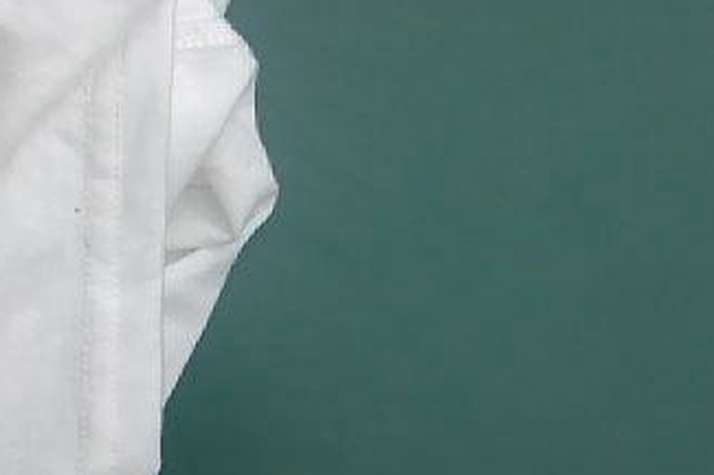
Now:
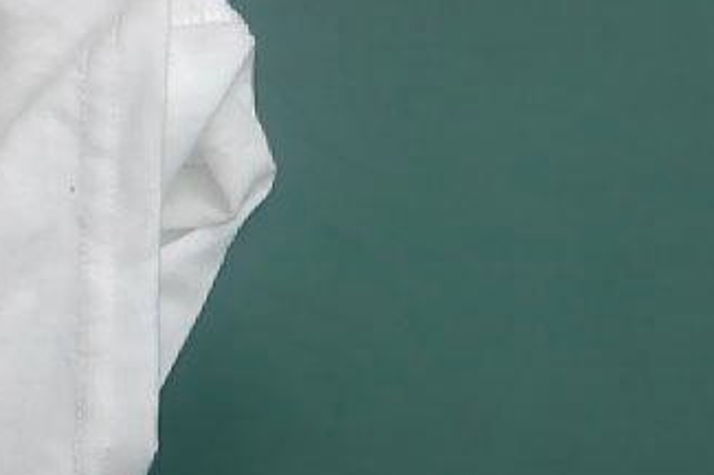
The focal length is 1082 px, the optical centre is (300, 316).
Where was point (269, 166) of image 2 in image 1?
[270, 186]
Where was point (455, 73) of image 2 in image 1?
[455, 94]
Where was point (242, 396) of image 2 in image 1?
[245, 414]
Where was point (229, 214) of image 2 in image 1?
[232, 234]
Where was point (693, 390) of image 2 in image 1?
[692, 408]
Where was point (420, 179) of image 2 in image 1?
[421, 198]
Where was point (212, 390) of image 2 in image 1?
[214, 408]
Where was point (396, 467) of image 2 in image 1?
out of view
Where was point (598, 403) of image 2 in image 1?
[598, 421]
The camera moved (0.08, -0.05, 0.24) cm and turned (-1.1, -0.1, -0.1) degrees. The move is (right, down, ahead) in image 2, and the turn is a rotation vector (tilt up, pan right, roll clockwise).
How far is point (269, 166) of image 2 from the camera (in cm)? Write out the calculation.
In image 1: (270, 186)
Lens distortion: small
Corrected for the turn = (270, 186) rotated by (1.1, 0.1, 0.1) degrees = (272, 165)
Parallax in x = 272 - 269 = 3 px, too small to triangulate
Depth by eye ≈ 29.6 cm
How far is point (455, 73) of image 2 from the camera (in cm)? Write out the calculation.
In image 1: (455, 94)
Lens distortion: small
Corrected for the turn = (455, 94) rotated by (1.1, 0.1, 0.1) degrees = (458, 72)
Parallax in x = 458 - 455 = 3 px, too small to triangulate
Depth by eye ≈ 30.9 cm
